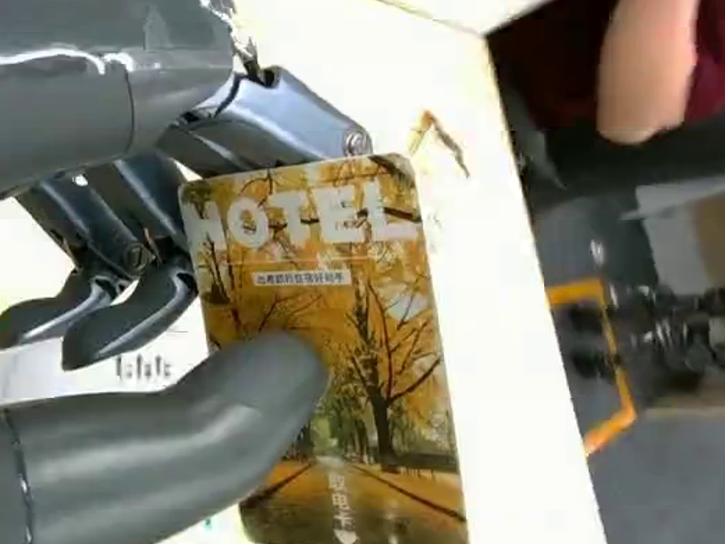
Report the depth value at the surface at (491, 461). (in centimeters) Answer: About 37.5 centimeters.
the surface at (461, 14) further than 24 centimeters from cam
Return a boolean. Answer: True
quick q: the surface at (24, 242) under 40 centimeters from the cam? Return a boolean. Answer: True
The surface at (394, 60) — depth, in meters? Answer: About 0.402 meters.
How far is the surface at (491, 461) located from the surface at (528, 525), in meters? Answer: About 0.051 meters.
